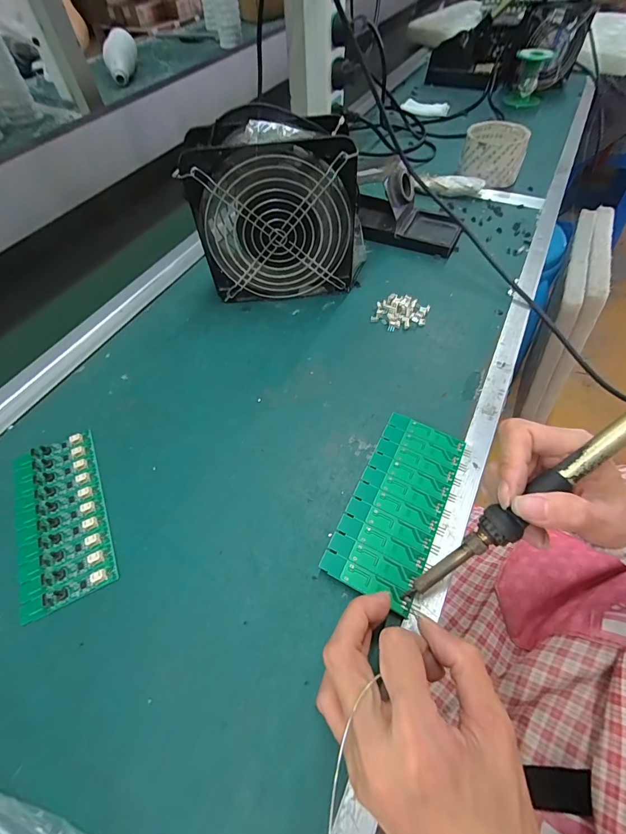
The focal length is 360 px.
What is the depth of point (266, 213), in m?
0.34
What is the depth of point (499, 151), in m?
0.50
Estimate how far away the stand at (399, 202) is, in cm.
44.4
